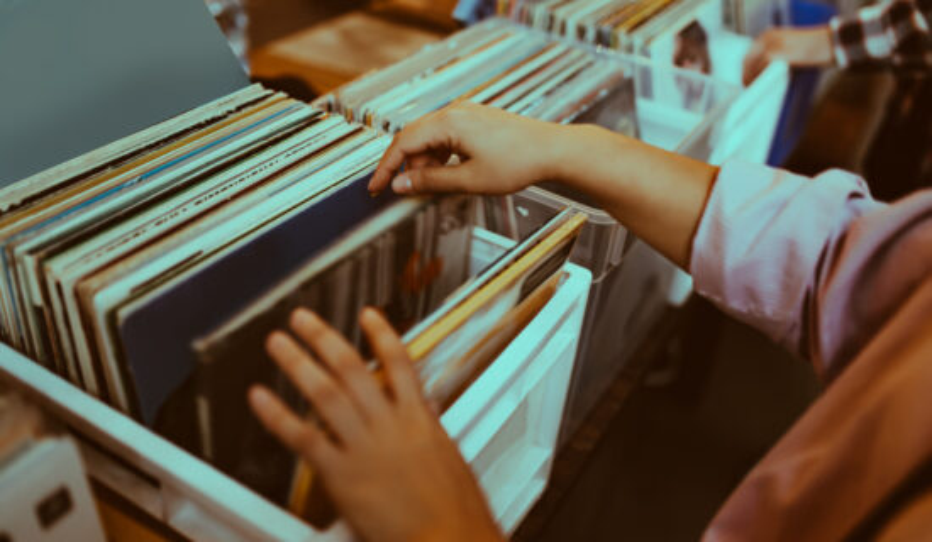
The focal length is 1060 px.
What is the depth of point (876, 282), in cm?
86.9
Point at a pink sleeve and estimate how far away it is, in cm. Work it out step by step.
Pixel: (775, 246)
Edge pixels: (746, 320), (800, 176)
Size in the image = √((800 - 746)² + (320 - 176)²) = 154 px
Physical size ≈ 13.5 cm
Distance = focal length · physical size / size in the image = 1060 · 13.5 / 154 = 92.9 cm
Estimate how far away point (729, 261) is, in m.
0.939
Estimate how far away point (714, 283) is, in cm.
96.0
